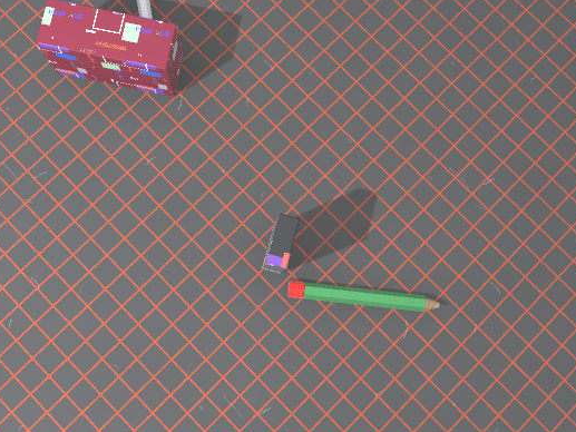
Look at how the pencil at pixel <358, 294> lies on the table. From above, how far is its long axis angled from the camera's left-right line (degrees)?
about 6 deg
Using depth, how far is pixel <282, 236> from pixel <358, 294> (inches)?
about 3.4 inches
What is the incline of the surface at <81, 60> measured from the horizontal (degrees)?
about 90 deg
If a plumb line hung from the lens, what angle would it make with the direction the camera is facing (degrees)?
about 9 deg
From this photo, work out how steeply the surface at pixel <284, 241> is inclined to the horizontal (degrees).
about 0 deg
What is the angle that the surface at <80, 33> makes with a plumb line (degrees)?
about 90 deg
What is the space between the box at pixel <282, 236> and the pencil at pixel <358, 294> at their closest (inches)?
about 0.3 inches
